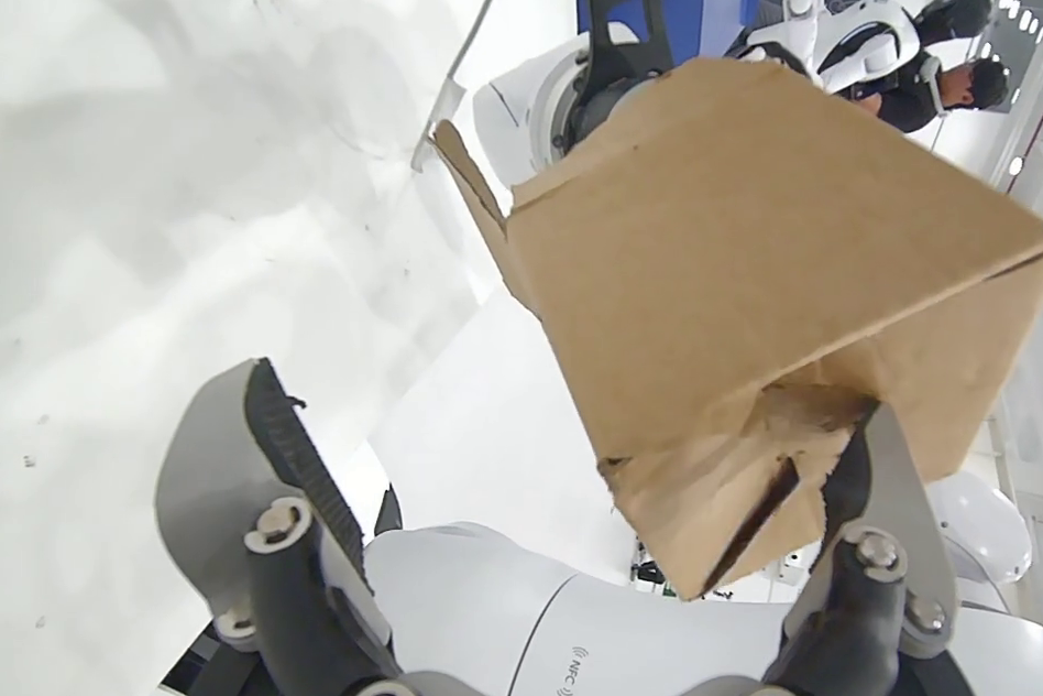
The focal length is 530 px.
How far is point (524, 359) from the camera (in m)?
2.591
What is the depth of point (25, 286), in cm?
19.2
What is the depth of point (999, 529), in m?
0.449
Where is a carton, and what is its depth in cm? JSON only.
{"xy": [771, 281], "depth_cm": 9.3}
